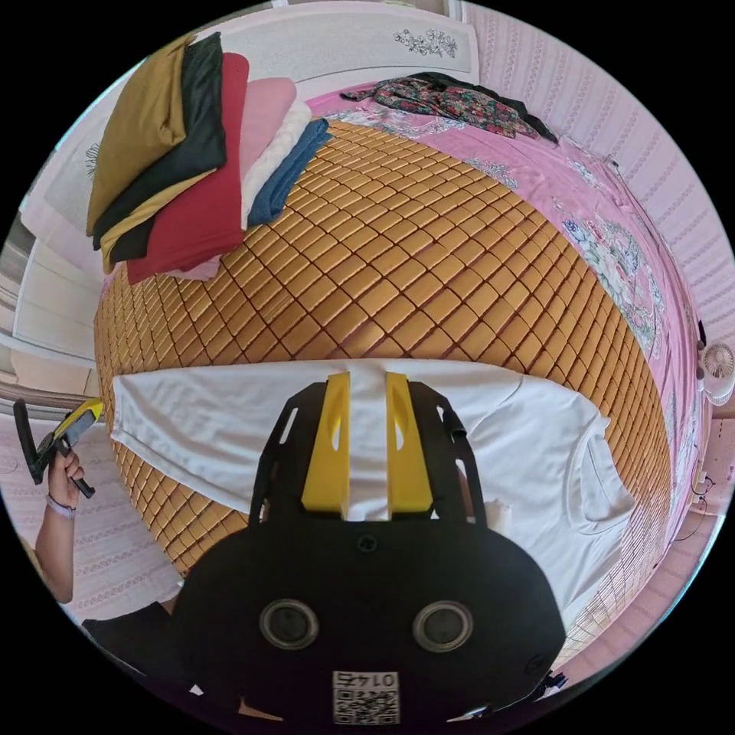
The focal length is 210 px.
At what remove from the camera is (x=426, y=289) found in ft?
0.766

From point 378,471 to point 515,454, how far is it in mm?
156

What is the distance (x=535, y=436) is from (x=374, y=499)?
0.654ft

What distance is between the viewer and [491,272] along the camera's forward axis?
0.232m

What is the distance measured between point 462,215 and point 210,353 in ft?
1.347

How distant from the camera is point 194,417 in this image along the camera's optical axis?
230 mm

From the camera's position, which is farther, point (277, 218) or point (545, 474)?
point (277, 218)

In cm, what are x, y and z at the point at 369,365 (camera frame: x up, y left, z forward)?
(0.8, -0.1, 22.0)

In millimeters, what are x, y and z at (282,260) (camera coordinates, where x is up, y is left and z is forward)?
(154, 118, 257)

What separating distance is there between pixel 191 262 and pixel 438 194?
38.7cm

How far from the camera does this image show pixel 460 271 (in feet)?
0.773

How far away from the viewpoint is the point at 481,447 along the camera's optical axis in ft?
0.651

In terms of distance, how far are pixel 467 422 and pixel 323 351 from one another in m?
0.170

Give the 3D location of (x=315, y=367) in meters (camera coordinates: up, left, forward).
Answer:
(0.007, 0.057, 0.226)

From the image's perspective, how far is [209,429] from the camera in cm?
22.6

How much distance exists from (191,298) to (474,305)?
0.413m

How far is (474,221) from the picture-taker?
0.808 ft

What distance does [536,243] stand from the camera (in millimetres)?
236

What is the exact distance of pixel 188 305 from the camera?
0.262 meters
